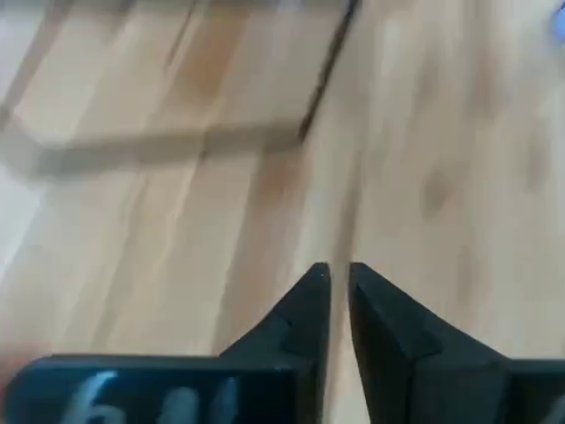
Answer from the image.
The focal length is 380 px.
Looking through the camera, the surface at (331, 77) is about 34.6 centimetres away.
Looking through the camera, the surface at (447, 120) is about 34.8 centimetres away.
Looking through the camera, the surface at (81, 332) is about 24.5 centimetres away.
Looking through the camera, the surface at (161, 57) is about 32.6 centimetres away.
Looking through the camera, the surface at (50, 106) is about 29.5 centimetres away.
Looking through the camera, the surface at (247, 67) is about 33.5 centimetres away.
